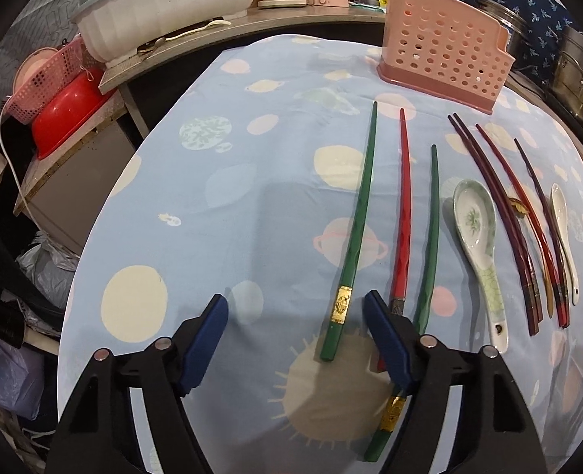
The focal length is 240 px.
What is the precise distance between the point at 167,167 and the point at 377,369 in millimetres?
210

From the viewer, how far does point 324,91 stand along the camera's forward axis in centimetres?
21.7

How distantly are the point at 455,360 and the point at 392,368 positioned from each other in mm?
25

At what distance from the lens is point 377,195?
0.152 metres

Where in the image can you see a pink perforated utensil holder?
(444, 49)

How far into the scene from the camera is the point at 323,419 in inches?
3.55

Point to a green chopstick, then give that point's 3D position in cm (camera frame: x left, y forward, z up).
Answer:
[354,236], at (-3.8, 13.8, 0.0)

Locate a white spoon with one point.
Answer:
[563,233]

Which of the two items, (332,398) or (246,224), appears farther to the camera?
(246,224)

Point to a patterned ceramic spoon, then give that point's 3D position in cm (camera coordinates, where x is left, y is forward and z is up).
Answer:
(478, 245), at (-12.8, 12.3, -0.6)

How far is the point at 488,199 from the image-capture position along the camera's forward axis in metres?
0.123

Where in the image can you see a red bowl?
(68, 111)

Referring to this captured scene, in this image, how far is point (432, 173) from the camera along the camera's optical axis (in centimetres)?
16.1

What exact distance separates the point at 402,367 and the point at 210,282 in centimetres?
10.8

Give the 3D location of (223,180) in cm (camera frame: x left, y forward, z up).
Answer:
(5.0, 16.5, 4.1)

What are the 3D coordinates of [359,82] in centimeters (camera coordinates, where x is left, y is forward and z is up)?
(-8.1, 22.9, 18.5)

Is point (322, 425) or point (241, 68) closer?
point (322, 425)

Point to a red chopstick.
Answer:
[402,213]

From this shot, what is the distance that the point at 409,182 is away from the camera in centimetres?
15.5

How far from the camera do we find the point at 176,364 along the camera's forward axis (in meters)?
0.065

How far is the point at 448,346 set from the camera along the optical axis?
10.1 cm

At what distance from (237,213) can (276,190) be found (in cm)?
3.1
